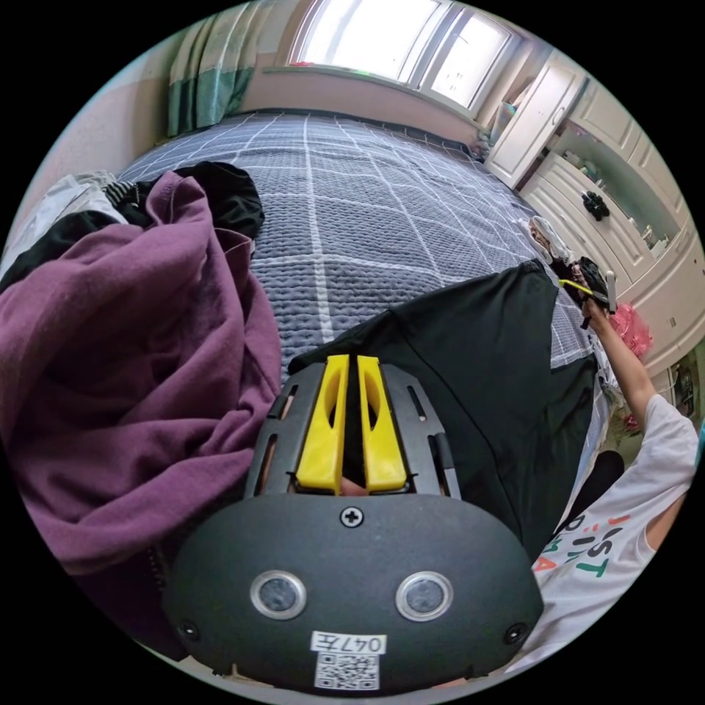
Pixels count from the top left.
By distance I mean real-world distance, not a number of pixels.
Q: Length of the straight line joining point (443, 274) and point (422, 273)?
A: 0.044 metres
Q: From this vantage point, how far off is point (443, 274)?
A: 0.280 metres
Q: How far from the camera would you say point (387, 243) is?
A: 0.266 metres
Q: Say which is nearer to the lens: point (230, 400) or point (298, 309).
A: point (230, 400)
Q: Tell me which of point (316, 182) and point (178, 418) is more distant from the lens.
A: point (316, 182)
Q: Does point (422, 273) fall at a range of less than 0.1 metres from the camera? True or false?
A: false
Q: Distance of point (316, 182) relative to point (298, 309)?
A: 0.297 metres
